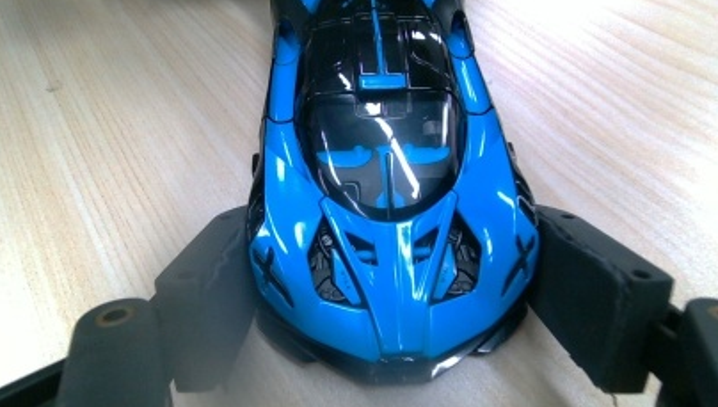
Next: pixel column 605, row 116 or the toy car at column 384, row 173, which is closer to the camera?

The toy car at column 384, row 173 is closer to the camera.

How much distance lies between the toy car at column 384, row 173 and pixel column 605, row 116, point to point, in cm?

Straight line: 10.0 cm.

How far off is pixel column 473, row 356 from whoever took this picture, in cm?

Pixel column 473, row 356 sits about 9.5 cm away.

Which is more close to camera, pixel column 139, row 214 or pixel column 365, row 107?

Pixel column 365, row 107.

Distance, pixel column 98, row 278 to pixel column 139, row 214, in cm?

The distance is about 2.1 cm.

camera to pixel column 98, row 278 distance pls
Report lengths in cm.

That's 10.6 cm.

